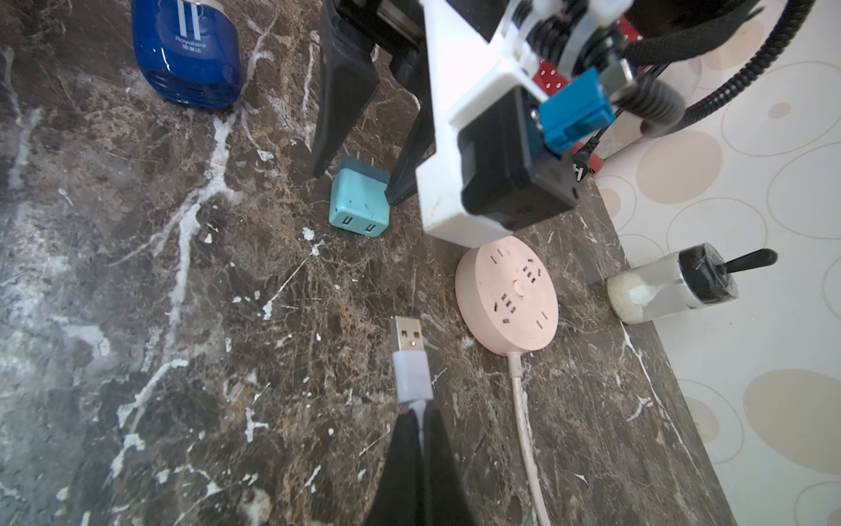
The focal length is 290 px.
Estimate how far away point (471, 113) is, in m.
0.09
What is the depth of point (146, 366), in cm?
14.2
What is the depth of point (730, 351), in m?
0.40
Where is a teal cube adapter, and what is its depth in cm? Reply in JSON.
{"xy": [360, 209], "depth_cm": 20.7}
